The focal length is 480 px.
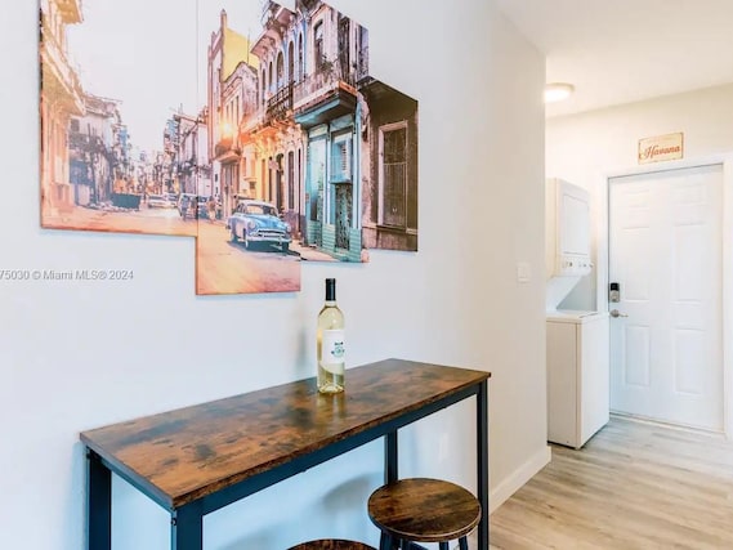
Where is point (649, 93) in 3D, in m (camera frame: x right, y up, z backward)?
(2.20, 1.41, -3.63)

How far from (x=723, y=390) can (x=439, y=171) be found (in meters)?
3.03

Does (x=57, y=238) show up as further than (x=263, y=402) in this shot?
No

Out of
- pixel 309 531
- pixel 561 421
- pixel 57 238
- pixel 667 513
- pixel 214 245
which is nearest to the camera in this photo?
pixel 57 238

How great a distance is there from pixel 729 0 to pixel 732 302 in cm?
206

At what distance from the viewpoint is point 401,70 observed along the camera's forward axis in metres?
1.83

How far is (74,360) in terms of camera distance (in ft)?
3.27

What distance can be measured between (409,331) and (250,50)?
1111mm

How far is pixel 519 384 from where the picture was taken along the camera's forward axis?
2.68 m

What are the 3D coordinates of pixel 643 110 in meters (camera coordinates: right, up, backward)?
(2.24, 1.33, -3.79)

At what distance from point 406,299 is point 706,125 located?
3190 mm

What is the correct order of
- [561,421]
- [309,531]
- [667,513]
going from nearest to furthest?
[309,531] < [667,513] < [561,421]

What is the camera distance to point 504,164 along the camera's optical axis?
253 centimetres

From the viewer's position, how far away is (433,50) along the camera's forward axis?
199cm

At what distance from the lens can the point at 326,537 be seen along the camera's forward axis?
152cm

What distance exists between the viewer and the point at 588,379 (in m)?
3.29

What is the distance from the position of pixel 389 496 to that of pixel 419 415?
0.36 metres

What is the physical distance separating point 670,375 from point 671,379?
31 mm

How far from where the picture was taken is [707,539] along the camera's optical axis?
82.9 inches

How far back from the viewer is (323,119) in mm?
1542

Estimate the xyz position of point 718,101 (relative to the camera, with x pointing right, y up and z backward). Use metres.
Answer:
(2.63, 1.30, -3.48)

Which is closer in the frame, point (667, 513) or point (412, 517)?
point (412, 517)

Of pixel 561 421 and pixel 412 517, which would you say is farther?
pixel 561 421
